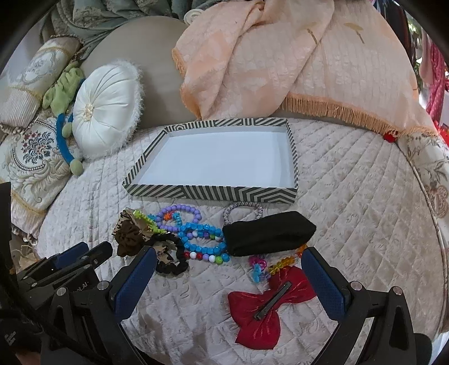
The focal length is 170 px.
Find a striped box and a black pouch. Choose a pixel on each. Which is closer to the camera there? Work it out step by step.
Striped box: at (190, 191), depth ~ 27.7 cm
Black pouch: at (286, 231), depth ~ 18.7 cm
Compare the depths: 18.7 < 27.7
Answer: black pouch
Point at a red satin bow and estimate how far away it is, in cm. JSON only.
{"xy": [256, 335], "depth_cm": 13.5}
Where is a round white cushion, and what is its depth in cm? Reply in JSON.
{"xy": [108, 103], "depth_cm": 40.2}
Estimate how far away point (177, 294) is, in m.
0.195
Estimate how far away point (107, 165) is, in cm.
45.7
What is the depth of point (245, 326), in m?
0.142
